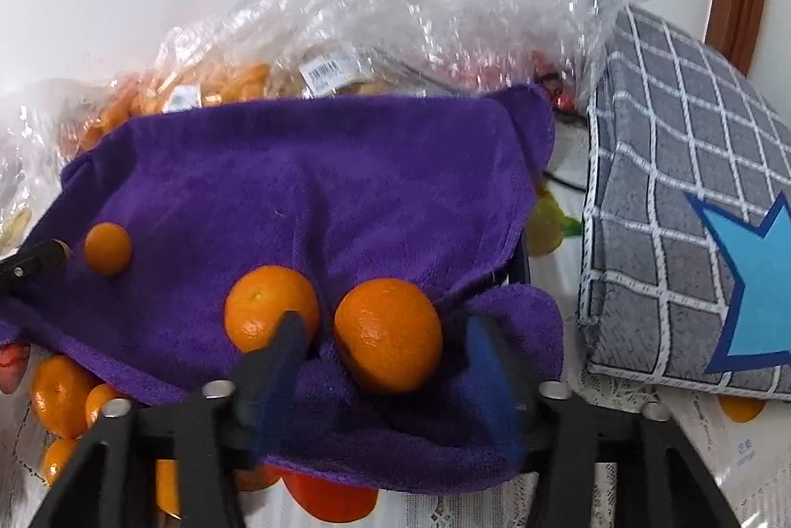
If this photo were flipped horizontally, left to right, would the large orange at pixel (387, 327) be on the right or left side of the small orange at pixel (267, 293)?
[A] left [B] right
[A]
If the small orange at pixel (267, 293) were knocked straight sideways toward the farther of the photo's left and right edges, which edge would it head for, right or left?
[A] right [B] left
[A]
